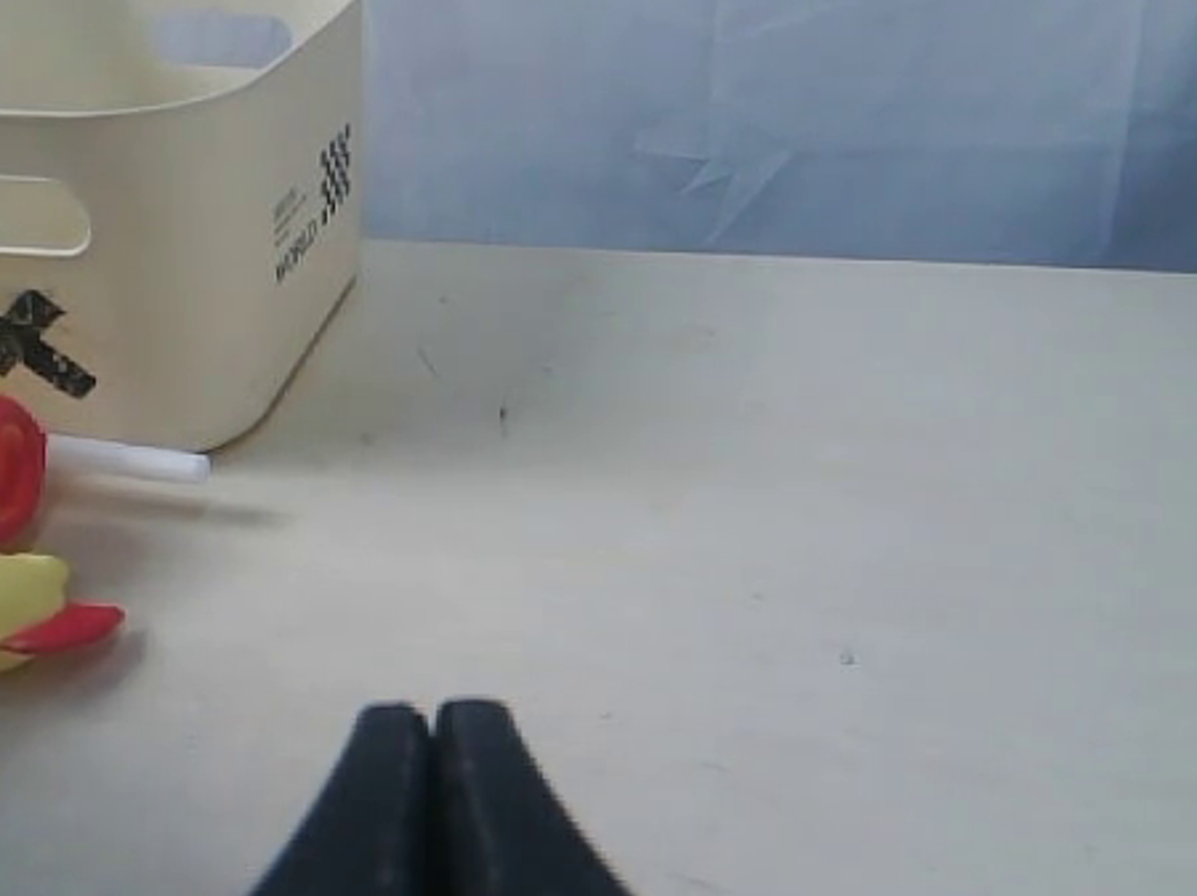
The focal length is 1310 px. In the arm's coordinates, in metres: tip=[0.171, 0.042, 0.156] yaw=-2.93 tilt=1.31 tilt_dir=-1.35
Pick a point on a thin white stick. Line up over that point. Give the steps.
Thin white stick: pixel (129, 463)
Where the gripper would land: below the image
Offset right in the image ~ -0.119 m
Offset up in the image ~ 0.328 m
Image right, in the arm's axes = (cos(yaw), sin(yaw)) = (cos(-2.93), sin(-2.93)) = (-0.978, -0.210)
Image up, in the arm's axes = (-sin(yaw), cos(yaw)) = (0.210, -0.978)
Move = offset right * image right + offset up * image up = -0.119 * (-0.978, -0.210) + 0.328 * (0.210, -0.978) = (0.185, -0.296) m
New position = tip + move = (0.171, 0.042) + (0.185, -0.296) = (0.356, -0.254) m
Length of the move = sqrt(0.185**2 + (-0.296)**2) = 0.349 m
Lined up before moving (within 0.02 m)? 0.349 >= 0.02, so no
